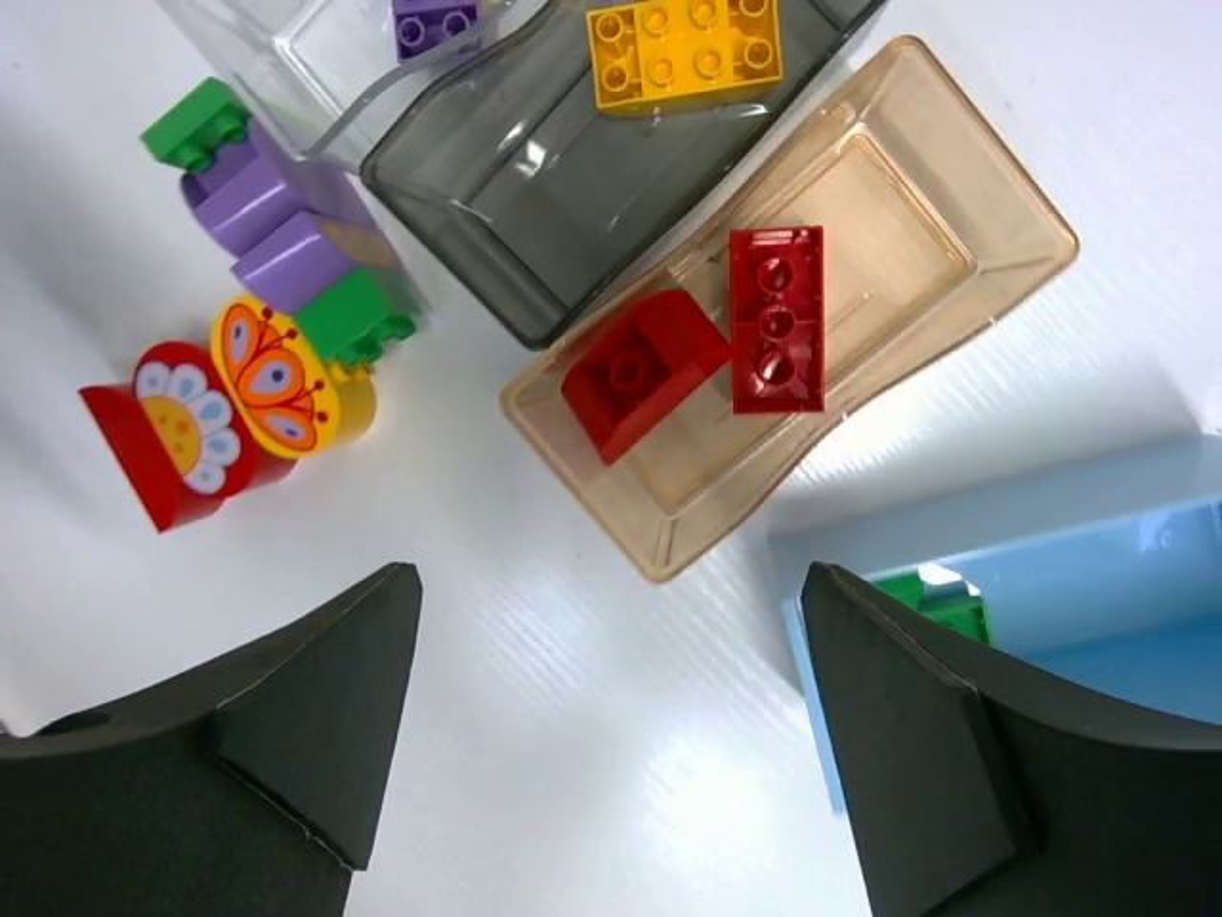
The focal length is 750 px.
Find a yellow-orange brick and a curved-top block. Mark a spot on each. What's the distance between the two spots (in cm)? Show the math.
Yellow-orange brick: at (686, 46), depth: about 25.1 cm
Curved-top block: at (640, 373), depth: about 26.4 cm
Difference across the image: about 10.9 cm
Depth difference = 26.4 - 25.1 = 1.3 cm
Distance = sqrt(difference across the image^2 + depth difference^2) = sqrt(10.9^2 + 1.3^2) = 11.0 cm
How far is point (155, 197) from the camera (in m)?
0.302
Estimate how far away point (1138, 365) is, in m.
0.274
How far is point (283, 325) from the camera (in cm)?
27.4
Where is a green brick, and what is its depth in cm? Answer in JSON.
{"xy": [936, 598], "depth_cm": 28.9}
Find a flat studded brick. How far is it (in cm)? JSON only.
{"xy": [778, 318], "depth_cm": 26.3}
